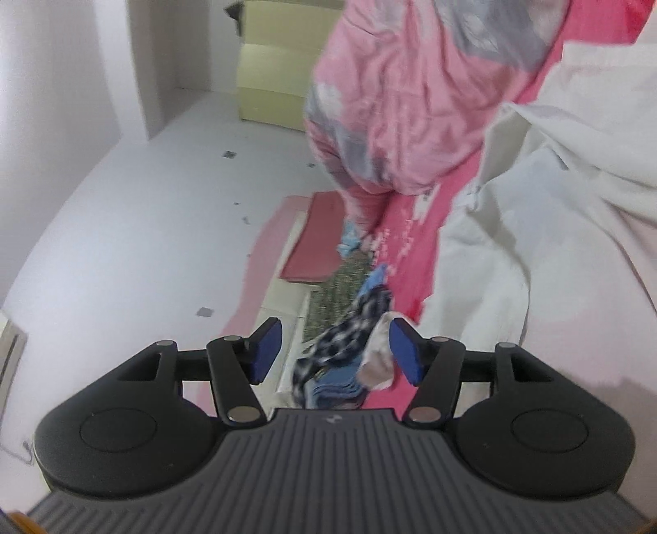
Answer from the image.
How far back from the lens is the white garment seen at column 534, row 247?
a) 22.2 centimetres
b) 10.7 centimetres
a)
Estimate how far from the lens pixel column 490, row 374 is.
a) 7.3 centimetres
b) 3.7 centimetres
a)
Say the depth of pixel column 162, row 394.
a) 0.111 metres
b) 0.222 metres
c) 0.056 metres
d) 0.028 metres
c)
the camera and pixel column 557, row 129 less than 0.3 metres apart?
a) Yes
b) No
a)
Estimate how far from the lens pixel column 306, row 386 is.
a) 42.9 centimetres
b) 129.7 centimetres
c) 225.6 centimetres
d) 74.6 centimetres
d)
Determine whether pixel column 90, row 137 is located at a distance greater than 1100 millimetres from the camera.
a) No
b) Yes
b)
